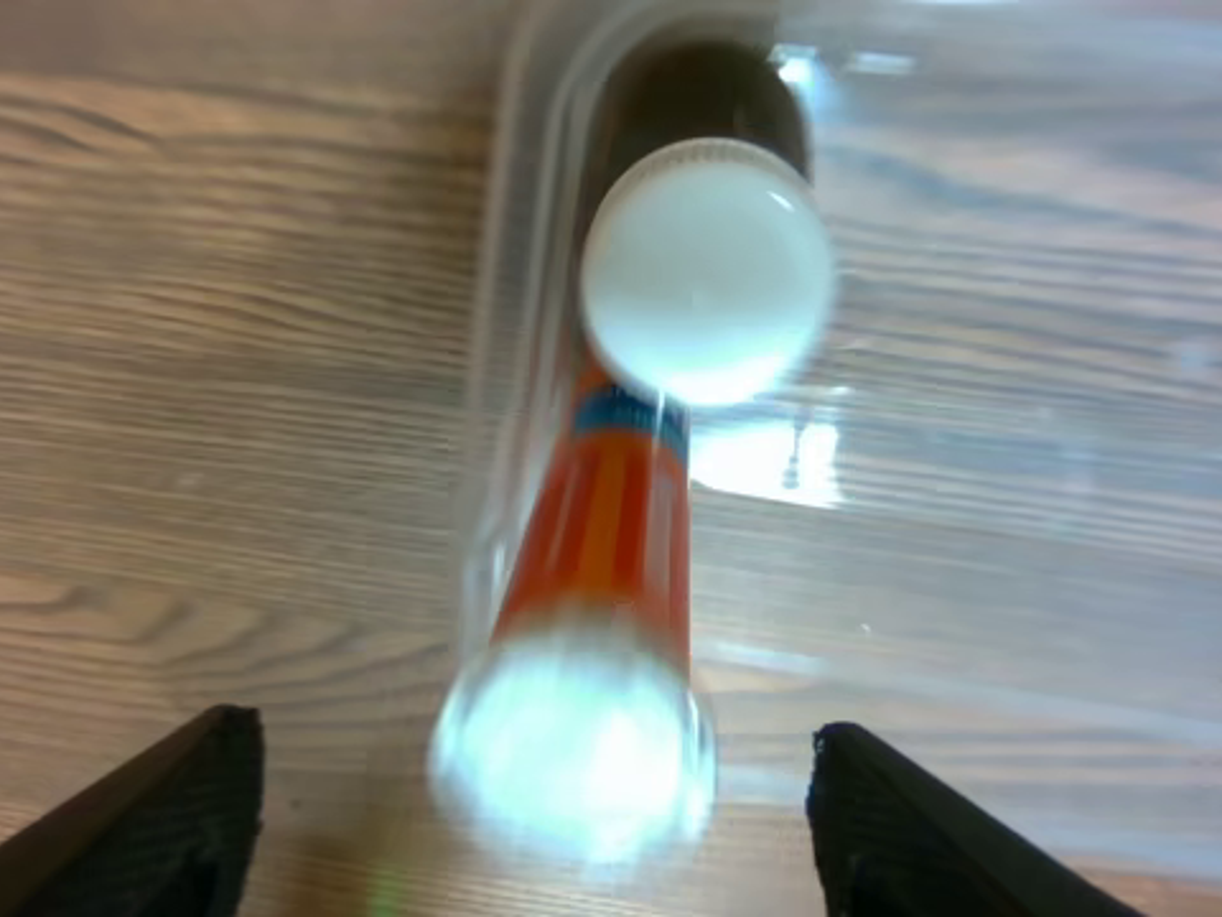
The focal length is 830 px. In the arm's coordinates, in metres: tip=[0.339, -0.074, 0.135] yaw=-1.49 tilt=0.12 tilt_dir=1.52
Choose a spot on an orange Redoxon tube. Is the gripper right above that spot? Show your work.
Orange Redoxon tube: at (599, 564)
Spot straight below the gripper: (527, 739)
Gap right in the picture ≈ 0.007 m
Gap up in the picture ≈ 0.012 m
Picture right, in the arm's axes = (cos(yaw), sin(yaw)) = (cos(-1.49), sin(-1.49)) = (0.081, -0.997)
Picture up, in the arm's axes = (-sin(yaw), cos(yaw)) = (0.997, 0.081)
Move = gap right × picture right + gap up × picture up = 0.007 × (0.081, -0.997) + 0.012 × (0.997, 0.081) = (0.013, -0.006) m
New position = tip + move = (0.339, -0.074) + (0.013, -0.006) = (0.352, -0.080) m
Length of the move = √(0.013² + (-0.006)²) = 0.014 m
Lined up (within 0.02 m)? 0.014 < 0.02, so yes
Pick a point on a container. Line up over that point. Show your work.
Container: at (1019, 508)
Spot straight below the gripper: (527, 739)
Gap right in the picture ≈ 0.119 m
Gap up in the picture ≈ -0.037 m (measured in the arm's xy plane; from this camera angle, the point appears above the landing spot)
Picture right, in the arm's axes = (cos(yaw), sin(yaw)) = (cos(-1.49), sin(-1.49)) = (0.081, -0.997)
Picture up, in the arm's axes = (-sin(yaw), cos(yaw)) = (0.997, 0.081)
Move = gap right × picture right + gap up × picture up = 0.119 × (0.081, -0.997) + (-0.037) × (0.997, 0.081) = (-0.027, -0.122) m
New position = tip + move = (0.339, -0.074) + (-0.027, -0.122) = (0.312, -0.196) m
Length of the move = √((-0.027)² + (-0.122)²) = 0.125 m
Lined up already (within 0.02 m)? 0.125 ≥ 0.02, so no
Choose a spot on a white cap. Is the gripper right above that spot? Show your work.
White cap: at (709, 268)
Spot straight below the gripper: (527, 739)
Gap right in the picture ≈ 0.017 m
Gap up in the picture ≈ 0.051 m
Picture right, in the arm's axes = (cos(yaw), sin(yaw)) = (cos(-1.49), sin(-1.49)) = (0.081, -0.997)
Picture up, in the arm's axes = (-sin(yaw), cos(yaw)) = (0.997, 0.081)
Move = gap right × picture right + gap up × picture up = 0.017 × (0.081, -0.997) + 0.051 × (0.997, 0.081) = (0.052, -0.013) m
New position = tip + move = (0.339, -0.074) + (0.052, -0.013) = (0.391, -0.087) m
Length of the move = √(0.052² + (-0.013)²) = 0.054 m
Lined up (within 0.02 m)? 0.054 ≥ 0.02, so no
